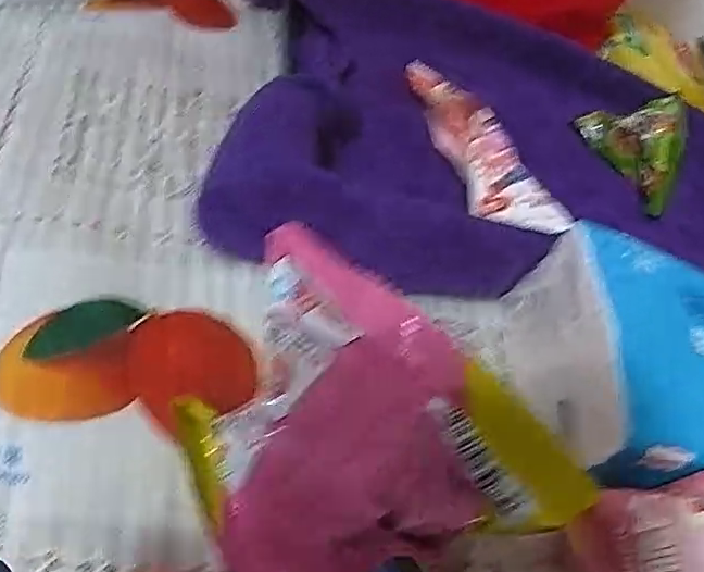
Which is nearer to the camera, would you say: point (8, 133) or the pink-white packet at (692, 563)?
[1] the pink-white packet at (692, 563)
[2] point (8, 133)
[1]
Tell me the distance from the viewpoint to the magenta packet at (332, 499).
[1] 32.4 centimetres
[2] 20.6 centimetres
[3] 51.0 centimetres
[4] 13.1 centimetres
[4]
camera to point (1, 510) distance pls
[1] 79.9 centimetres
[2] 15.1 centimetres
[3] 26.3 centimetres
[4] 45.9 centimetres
[2]
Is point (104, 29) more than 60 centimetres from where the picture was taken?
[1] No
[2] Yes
[1]
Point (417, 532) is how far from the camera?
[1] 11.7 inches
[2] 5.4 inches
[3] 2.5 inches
[2]
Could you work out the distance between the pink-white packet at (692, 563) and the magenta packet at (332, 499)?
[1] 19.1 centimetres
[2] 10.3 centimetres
[2]
